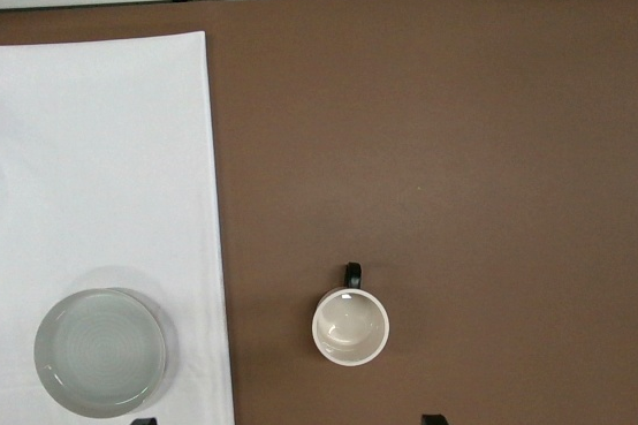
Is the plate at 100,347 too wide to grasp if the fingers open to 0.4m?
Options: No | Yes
No
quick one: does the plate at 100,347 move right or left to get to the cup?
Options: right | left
right
